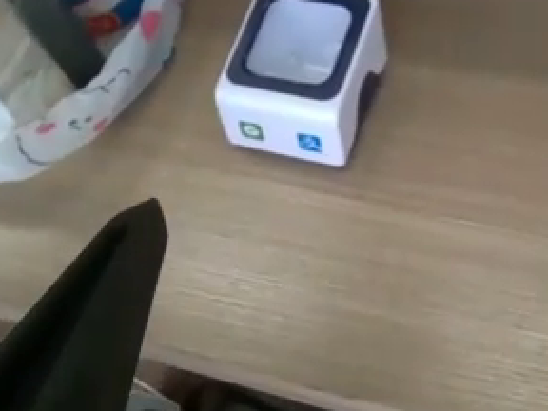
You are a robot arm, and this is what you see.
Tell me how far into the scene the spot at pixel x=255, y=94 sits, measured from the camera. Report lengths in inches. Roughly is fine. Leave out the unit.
17
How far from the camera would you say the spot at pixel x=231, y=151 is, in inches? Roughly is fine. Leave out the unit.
19
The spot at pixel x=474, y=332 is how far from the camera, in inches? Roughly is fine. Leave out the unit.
14
